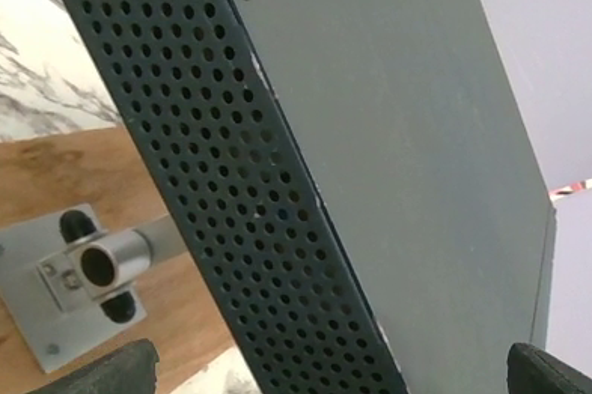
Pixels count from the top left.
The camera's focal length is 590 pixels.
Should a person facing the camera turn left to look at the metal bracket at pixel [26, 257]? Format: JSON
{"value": "no"}
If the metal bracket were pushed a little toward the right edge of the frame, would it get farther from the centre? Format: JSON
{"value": "no"}
